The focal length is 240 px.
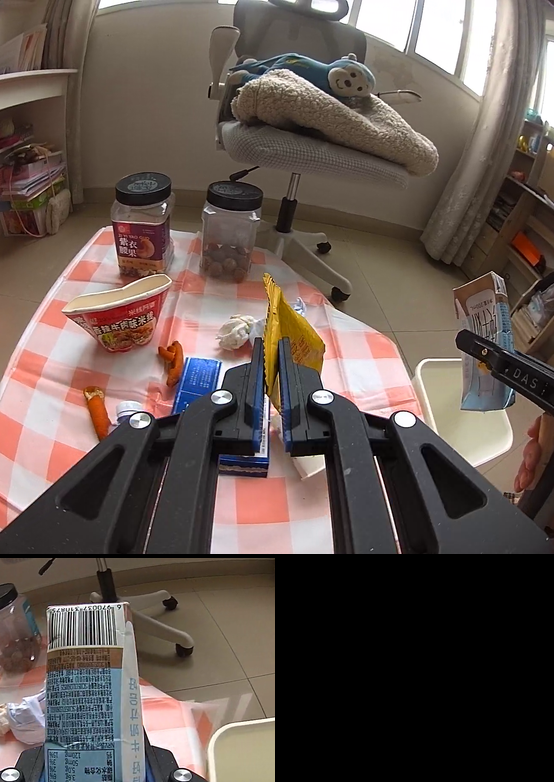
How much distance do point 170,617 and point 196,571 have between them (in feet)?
1.479

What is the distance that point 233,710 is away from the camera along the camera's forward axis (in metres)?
0.644

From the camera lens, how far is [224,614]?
0.978 metres

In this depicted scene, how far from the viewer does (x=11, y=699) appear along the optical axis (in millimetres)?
390

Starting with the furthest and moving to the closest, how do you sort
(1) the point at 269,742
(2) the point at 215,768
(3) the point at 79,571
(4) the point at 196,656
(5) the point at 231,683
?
(3) the point at 79,571
(4) the point at 196,656
(5) the point at 231,683
(1) the point at 269,742
(2) the point at 215,768

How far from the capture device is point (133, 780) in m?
0.080

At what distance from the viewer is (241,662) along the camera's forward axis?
2.525ft

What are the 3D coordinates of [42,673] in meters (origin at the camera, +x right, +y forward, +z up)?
(-0.177, 0.430, -0.007)

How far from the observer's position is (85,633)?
90 mm

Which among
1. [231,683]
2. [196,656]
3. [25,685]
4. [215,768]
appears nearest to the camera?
[215,768]

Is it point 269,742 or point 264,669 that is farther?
point 264,669

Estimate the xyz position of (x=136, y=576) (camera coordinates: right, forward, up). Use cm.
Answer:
(0.6, 124.1, 50.2)

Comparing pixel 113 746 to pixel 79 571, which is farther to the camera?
pixel 79 571

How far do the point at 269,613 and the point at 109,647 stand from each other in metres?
1.087

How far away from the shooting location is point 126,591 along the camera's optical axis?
1.221 metres

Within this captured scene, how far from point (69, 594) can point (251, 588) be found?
0.985 metres

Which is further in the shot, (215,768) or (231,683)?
(231,683)

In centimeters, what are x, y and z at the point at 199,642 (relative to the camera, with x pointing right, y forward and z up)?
(22.7, 86.0, 9.9)

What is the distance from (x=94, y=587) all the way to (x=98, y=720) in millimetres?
1278

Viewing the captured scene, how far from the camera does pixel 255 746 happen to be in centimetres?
31.3

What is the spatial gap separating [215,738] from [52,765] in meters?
0.268

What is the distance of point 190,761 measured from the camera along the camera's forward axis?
28.8cm

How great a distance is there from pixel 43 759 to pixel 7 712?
0.844 feet
